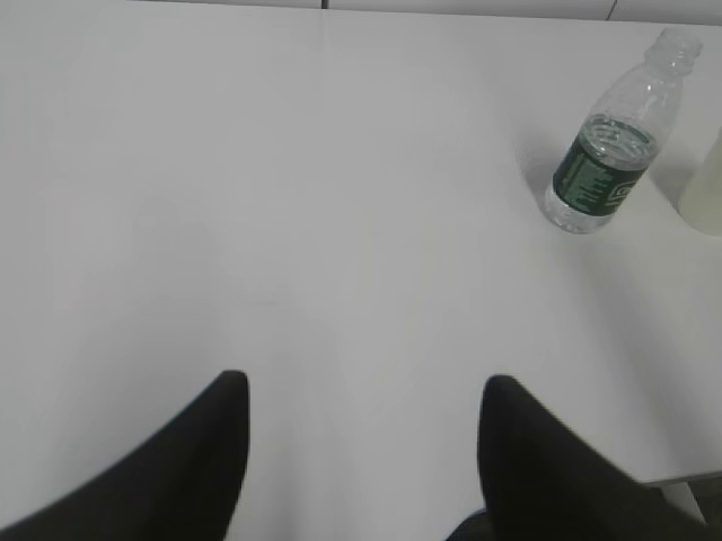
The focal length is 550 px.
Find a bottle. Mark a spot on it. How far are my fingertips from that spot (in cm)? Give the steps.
Where the fingertips would meet: at (371, 398), depth ≈ 12.0 cm
Bottle: at (609, 141), depth ≈ 41.8 cm
Ahead = object depth - fingertip depth = 41.8 - 12.0 = 29.8 cm
Right of the fingertips ≈ 18.4 cm
Down from the fingertips ≈ -11.5 cm
Total distance = √(ahead² + right² + down²) = √(29.8² + 18.4² + (-11.5)²) = 36.9 cm
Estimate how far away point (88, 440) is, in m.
0.32
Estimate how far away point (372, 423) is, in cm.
34.8
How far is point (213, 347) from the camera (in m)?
0.37
